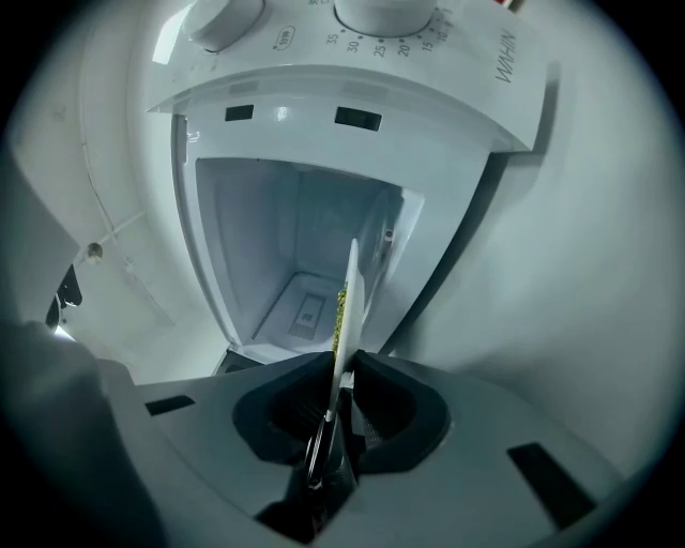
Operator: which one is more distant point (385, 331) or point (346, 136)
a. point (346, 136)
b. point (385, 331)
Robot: b.
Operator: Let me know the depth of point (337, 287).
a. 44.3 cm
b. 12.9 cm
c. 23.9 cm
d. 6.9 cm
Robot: a.
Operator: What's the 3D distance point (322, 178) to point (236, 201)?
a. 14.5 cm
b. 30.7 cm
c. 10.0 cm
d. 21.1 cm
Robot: d.
